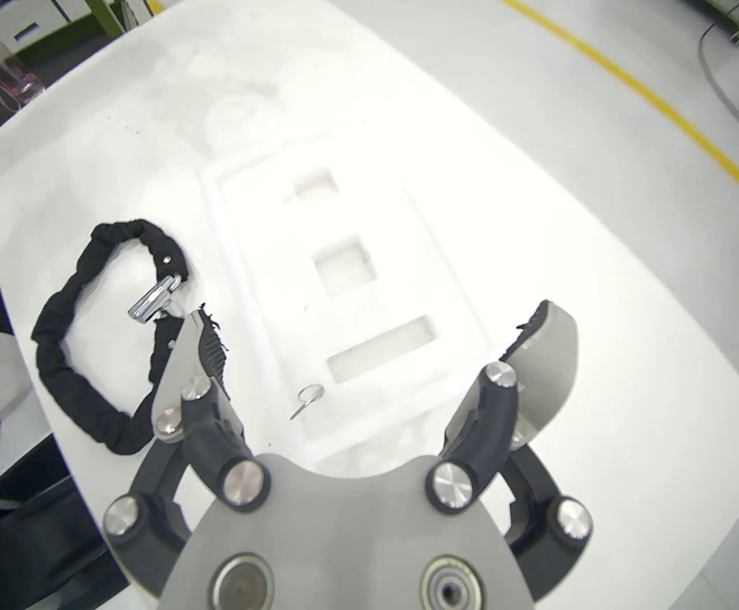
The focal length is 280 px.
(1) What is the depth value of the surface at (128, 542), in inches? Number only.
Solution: 2.4
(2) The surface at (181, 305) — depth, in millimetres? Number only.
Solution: 295
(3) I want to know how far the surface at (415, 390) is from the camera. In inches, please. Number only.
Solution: 9.1
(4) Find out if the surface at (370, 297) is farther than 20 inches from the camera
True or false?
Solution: false
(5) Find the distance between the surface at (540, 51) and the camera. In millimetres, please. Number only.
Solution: 1172
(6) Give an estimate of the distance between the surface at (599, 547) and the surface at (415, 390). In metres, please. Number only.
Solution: 0.225
